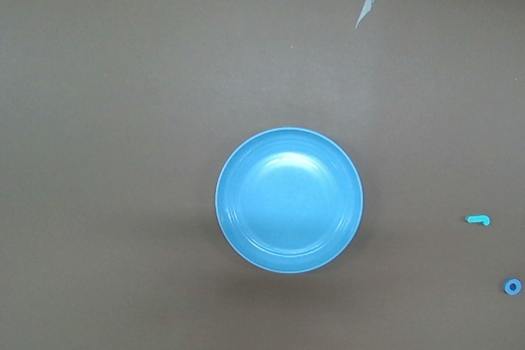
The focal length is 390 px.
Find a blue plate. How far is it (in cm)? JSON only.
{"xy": [290, 199], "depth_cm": 53.6}
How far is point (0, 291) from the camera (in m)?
0.548
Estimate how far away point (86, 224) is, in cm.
53.7
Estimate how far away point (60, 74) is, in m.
0.502
